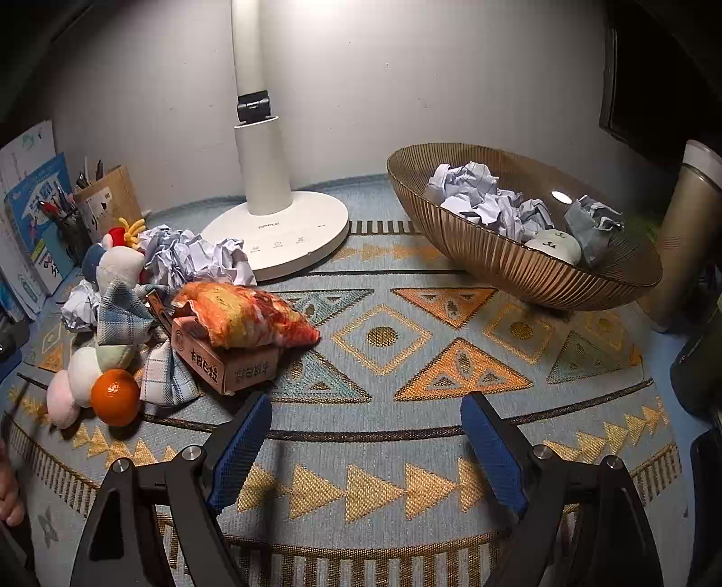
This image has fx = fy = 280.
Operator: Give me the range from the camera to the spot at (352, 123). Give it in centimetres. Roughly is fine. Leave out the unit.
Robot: 27
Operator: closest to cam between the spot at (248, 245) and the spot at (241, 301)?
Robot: spot at (241, 301)
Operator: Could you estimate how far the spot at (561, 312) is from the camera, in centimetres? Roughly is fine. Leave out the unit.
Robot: 19
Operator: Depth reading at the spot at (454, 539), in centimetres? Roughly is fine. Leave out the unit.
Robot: 9
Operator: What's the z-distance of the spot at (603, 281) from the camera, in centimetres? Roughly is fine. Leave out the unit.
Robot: 10
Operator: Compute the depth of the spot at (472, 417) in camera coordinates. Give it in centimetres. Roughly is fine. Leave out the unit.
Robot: 10
